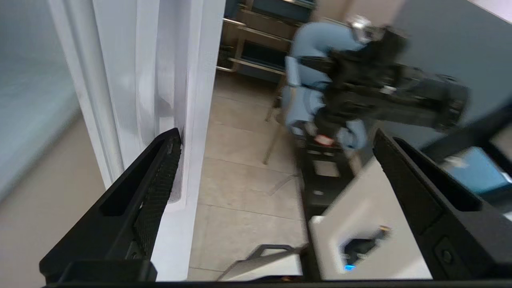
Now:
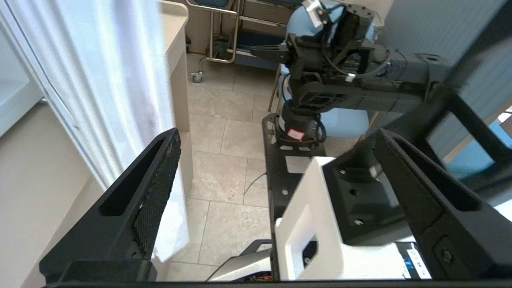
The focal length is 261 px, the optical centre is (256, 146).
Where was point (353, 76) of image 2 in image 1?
[391, 88]
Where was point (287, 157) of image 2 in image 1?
[314, 161]
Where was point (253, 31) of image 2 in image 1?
[254, 43]
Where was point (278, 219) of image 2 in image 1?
[317, 217]
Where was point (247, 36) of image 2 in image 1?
[249, 47]
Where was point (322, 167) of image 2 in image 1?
hidden
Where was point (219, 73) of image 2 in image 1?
[220, 81]
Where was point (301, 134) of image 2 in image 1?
[330, 140]
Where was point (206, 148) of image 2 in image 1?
[206, 153]
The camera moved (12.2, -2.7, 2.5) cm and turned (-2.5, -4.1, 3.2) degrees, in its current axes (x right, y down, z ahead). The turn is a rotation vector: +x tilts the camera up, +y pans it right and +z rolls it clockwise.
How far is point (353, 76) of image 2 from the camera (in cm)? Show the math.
Match in image 1: (391, 88)
Lens distortion: small
With the camera's turn undone = (391, 88) rotated by (2.5, 4.1, -3.2) degrees = (413, 65)
Parallax in x = 413 - 353 = 60 px
Pixels from centre = 413 - 256 = 157 px
Depth = (focal length * move right - pixels from centre * move ahead) / parallax = (261 * 12.2 - 157 * 2.5) / 60 = (3184.2 - 392.5) / 60 = 2791.7 / 60 = 46.5 cm
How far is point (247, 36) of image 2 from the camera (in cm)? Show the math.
Match in image 1: (249, 47)
Lens distortion: small
With the camera's turn undone = (249, 47) rotated by (2.5, 4.1, -3.2) degrees = (262, 34)
Parallax in x = 262 - 247 = 15 px
Pixels from centre = 262 - 256 = 6 px
Depth = (focal length * move right - pixels from centre * move ahead) / parallax = (261 * 12.2 - 6 * 2.5) / 15 = (3184.2 - 15) / 15 = 3169.2 / 15 = 211.3 cm
